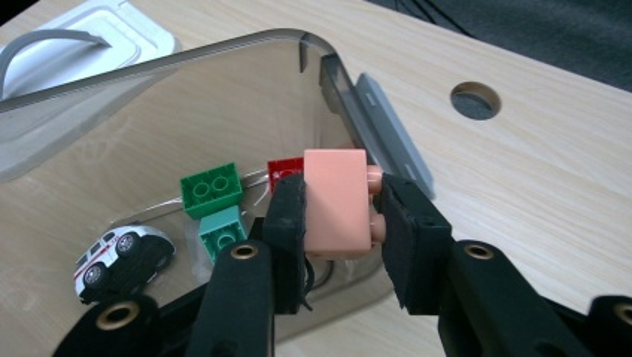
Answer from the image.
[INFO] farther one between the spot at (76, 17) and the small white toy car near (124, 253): The spot at (76, 17).
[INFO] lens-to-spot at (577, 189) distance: 0.278 m.
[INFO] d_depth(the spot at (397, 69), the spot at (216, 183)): 0.081 m.
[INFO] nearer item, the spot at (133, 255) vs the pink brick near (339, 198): The pink brick near (339, 198).
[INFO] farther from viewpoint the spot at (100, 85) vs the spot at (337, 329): The spot at (337, 329).
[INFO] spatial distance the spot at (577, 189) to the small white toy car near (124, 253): 0.365 m.
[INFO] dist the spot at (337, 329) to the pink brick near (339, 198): 0.172 m.
